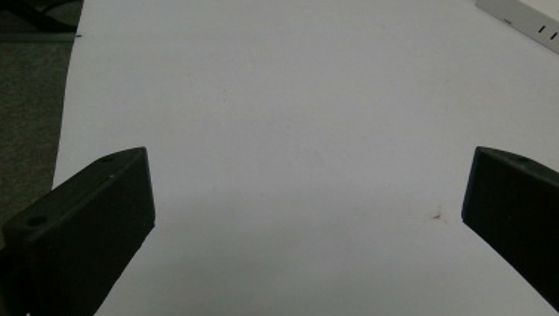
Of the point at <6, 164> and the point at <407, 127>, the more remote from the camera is the point at <6, 164>.
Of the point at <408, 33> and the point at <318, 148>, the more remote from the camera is the point at <408, 33>.
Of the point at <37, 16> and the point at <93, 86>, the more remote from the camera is the point at <37, 16>.
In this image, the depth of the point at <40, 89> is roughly 104 cm.
